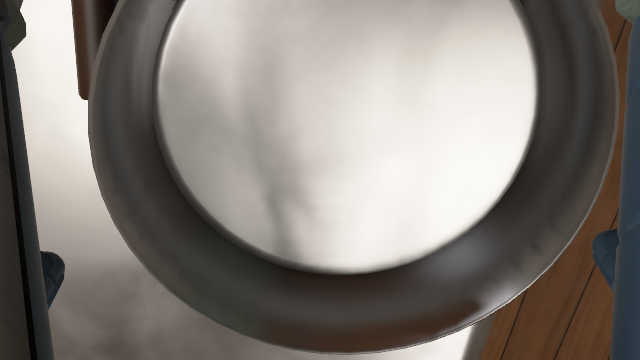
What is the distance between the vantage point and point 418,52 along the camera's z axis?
0.716 ft

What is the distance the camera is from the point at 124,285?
272 mm

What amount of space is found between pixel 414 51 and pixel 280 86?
5.5 cm

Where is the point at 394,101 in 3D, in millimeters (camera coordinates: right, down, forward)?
(31, -32, 227)

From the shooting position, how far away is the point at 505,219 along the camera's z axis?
24.0 centimetres

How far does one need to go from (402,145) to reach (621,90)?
1.056m

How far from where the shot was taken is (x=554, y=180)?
0.219 m

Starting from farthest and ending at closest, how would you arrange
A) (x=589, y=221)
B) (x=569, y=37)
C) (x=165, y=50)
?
(x=589, y=221) → (x=165, y=50) → (x=569, y=37)

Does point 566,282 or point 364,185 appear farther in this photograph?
point 566,282

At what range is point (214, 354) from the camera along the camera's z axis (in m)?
0.294

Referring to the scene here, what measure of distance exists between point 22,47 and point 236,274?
4.96 inches

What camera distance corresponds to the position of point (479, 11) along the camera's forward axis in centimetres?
21.1

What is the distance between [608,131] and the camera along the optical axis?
18.8cm

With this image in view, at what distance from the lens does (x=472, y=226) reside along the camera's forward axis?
0.253 metres

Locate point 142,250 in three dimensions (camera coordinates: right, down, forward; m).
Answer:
(-0.067, 0.027, 0.209)

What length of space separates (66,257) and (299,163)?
0.123 metres

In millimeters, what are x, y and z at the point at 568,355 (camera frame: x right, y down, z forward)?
(646, 456, 1442)

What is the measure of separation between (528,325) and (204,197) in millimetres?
1331

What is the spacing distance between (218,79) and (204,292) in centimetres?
8.7

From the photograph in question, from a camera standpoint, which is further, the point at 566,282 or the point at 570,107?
the point at 566,282

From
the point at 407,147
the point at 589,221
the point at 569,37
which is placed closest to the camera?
the point at 569,37

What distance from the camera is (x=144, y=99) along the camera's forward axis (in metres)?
0.216

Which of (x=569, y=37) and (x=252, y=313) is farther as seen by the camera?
(x=252, y=313)
